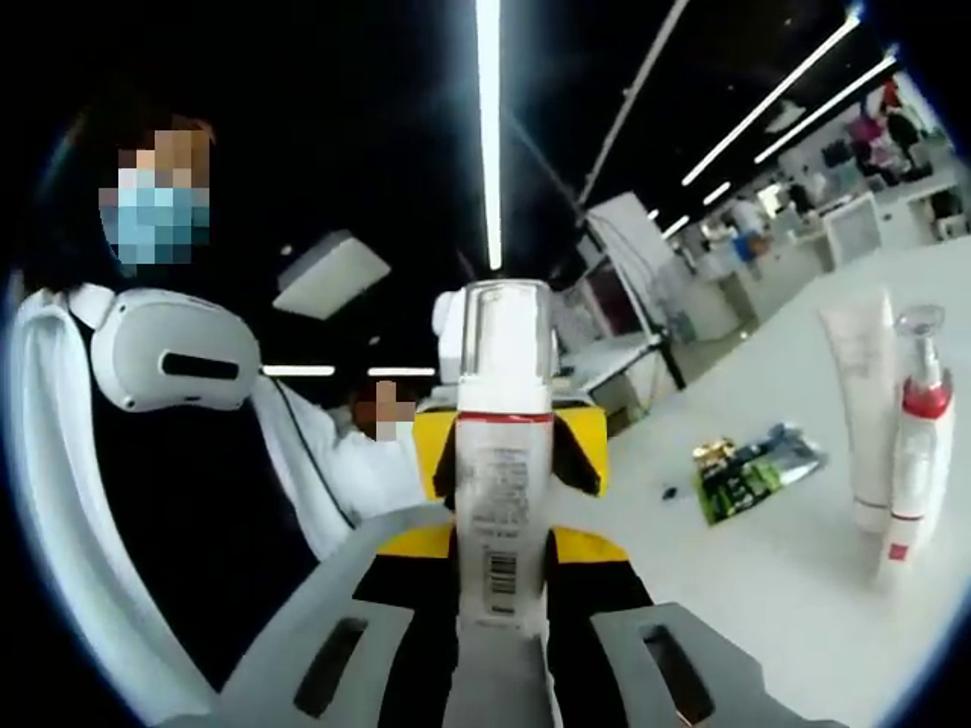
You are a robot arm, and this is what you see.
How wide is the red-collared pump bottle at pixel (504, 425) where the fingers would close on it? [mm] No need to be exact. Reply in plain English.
For the red-collared pump bottle at pixel (504, 425), the width is 28 millimetres.
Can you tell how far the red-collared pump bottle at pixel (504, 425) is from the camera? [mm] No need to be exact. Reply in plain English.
In this image, the depth of the red-collared pump bottle at pixel (504, 425) is roughly 90 millimetres.
